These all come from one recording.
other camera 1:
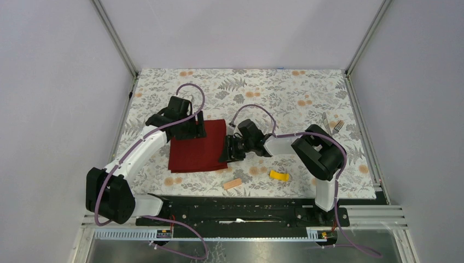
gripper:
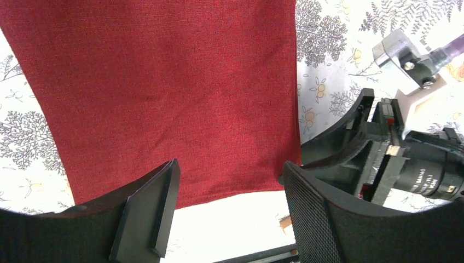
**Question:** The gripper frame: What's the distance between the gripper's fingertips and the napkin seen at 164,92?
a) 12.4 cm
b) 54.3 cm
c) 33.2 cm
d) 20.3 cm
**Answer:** a) 12.4 cm

